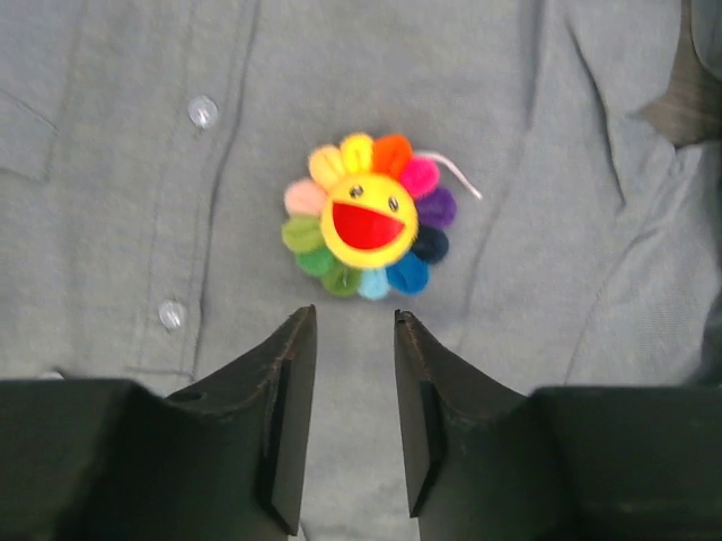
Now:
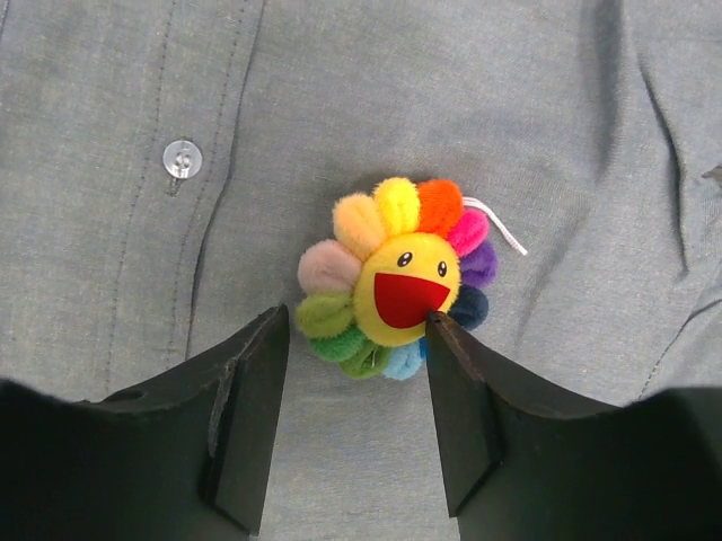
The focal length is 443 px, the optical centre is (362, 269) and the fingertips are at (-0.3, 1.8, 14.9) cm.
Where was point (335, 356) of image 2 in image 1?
[313, 269]
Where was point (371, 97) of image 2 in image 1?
[346, 63]
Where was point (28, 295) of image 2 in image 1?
[96, 214]
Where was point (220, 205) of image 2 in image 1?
[231, 147]
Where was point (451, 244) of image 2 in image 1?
[403, 184]
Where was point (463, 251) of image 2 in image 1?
[416, 192]
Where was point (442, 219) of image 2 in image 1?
[393, 163]
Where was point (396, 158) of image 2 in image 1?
[365, 113]
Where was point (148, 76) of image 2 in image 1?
[178, 51]
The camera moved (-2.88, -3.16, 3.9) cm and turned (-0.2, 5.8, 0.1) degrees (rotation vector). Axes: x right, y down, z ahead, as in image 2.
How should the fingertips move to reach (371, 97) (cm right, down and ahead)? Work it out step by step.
Match in image 1: (346, 63)
Lens distortion: small
Without the rotation = (346, 63) rotated by (0.2, -5.8, -0.1) degrees = (300, 59)
Parallax in x = 300 − 371 = -71 px
Pixels from centre = 300 − 362 = -62 px
Depth = (focal length × move right − pixels from centre × move ahead) / parallax = (443 × (-2.88) − (-62) × 3.9) / (-71) = (-1275.84 − (-241.8)) / (-71) = -1034.04 / (-71) = 14.6 cm
Right of the camera = (x − centre x) × depth / focal length = (371 − 362) × 14.6 / 443 = 0.3 cm
Down from the camera = (y − centre y) × depth / focal length = (97 − 269) × 14.6 / 443 = -5.7 cm
From the fingertips = (right, down, depth) − fingertips = (0.3, -5.7, 14.6) − (-0.3, 1.8, 14.9) = (0.6, -7.5, -0.3) cm
Between the fingers? no
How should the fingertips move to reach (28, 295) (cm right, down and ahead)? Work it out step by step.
Match in image 1: (96, 214)
Lens distortion: small
Without the rotation = (96, 214) rotated by (0.2, -5.8, -0.1) degrees = (31, 209)
Parallax in y = 209 − 295 = -86 px
Pixels from centre = 209 − 269 = -60 px
Depth = (focal length × move down − pixels from centre × move ahead) / parallax = (443 × (-3.16) − (-60) × 3.9) / (-86) = (-1399.88 − (-234)) / (-86) = -1165.88 / (-86) = 13.6 cm
Right of the camera = (x − centre x) × depth / focal length = (28 − 362) × 13.6 / 443 = -10.3 cm
Down from the camera = (y − centre y) × depth / focal length = (295 − 269) × 13.6 / 443 = 0.8 cm
From the fingertips = (right, down, depth) − fingertips = (-10.3, 0.8, 13.6) − (-0.3, 1.8, 14.9) = (-10.0, -1.0, -1.3) cm
Between the fingers? no
